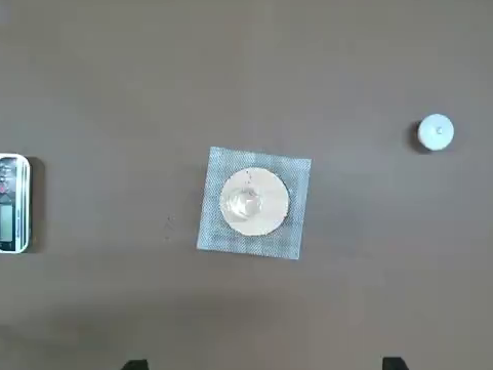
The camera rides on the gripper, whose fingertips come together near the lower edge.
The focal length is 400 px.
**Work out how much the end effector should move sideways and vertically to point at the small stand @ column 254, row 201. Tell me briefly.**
I'd say 37 millimeters left and 41 millimeters up.

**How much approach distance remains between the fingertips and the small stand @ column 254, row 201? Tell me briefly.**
About 332 millimeters along the axis.

